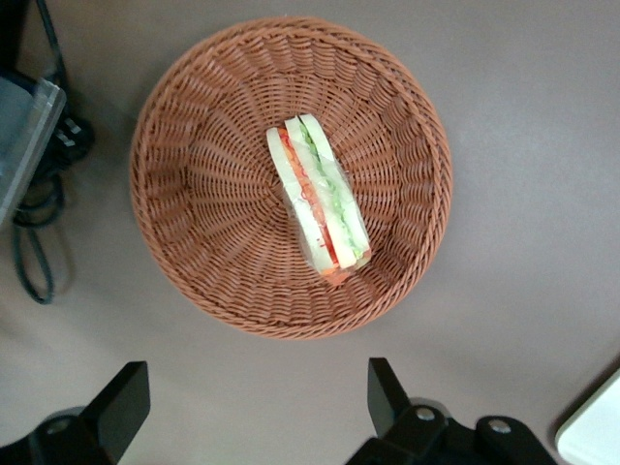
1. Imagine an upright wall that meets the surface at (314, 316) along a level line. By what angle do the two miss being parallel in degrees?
34°.
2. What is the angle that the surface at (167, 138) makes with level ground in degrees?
62°.
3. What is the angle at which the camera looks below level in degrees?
73°.
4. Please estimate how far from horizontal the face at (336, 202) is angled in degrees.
36°.
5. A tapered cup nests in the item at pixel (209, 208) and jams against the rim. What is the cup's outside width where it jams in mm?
271 millimetres.
